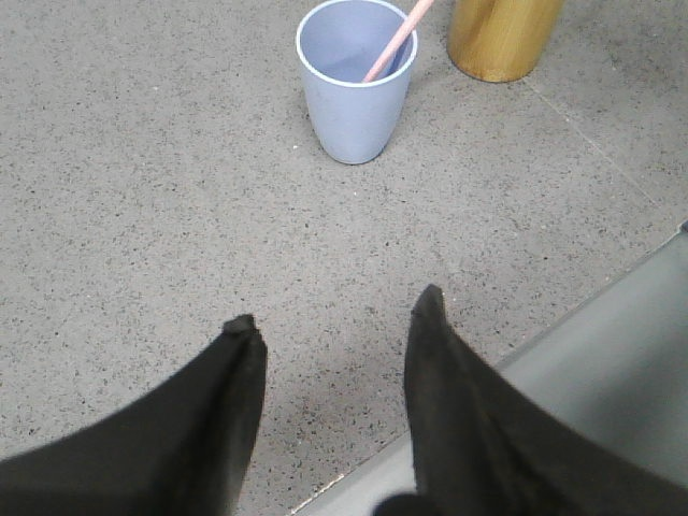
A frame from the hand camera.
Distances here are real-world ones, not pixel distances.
Estimate the distance that separates the spot at (355, 191) and the spot at (478, 80).
=> approximately 0.158 metres
distance from camera to the spot at (355, 191)?
=> approximately 0.411 metres
So how much further back is the spot at (605, 24) than the spot at (34, 188), then?
=> approximately 0.084 metres
